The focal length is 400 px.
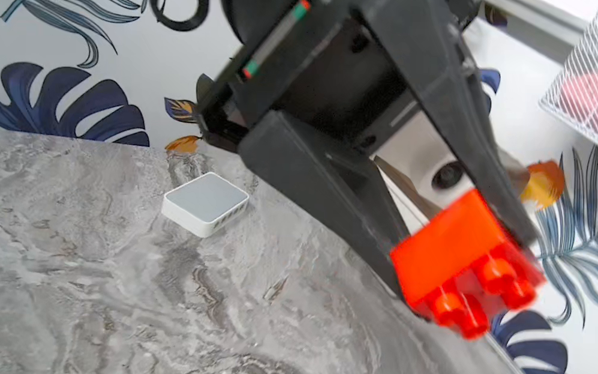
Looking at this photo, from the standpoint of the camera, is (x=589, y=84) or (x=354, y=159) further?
(x=589, y=84)

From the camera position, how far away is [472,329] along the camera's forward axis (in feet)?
0.364

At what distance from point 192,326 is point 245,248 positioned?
141mm

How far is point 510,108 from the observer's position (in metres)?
0.594

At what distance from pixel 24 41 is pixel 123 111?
13.0 cm

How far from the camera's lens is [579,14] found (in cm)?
51.3

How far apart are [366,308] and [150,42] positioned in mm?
456

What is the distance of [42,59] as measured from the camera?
0.596 meters

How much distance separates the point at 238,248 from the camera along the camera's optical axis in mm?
534

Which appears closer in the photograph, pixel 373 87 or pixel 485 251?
pixel 485 251

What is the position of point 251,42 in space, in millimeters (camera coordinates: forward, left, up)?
(146, 14, 44)

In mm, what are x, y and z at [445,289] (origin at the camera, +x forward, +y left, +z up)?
(104, -41, -26)

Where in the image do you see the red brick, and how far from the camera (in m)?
(465, 267), 0.101 m

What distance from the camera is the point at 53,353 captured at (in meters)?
0.355

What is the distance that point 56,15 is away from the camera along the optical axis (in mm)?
578

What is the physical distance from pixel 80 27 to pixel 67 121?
4.93 inches

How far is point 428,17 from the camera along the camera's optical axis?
11.1cm

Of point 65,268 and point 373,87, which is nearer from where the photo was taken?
point 373,87
